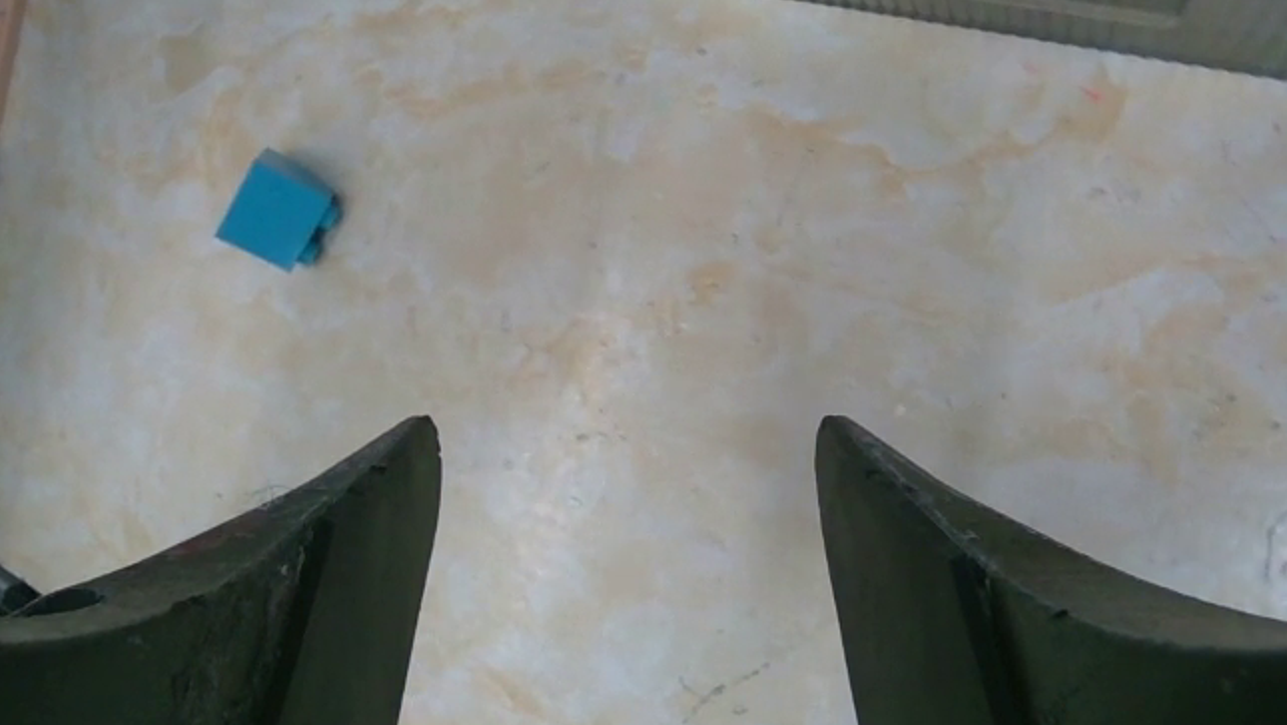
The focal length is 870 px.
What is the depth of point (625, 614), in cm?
26.2
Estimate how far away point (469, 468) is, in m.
0.290
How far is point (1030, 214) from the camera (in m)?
0.225
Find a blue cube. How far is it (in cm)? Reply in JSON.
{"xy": [282, 212], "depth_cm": 30.7}
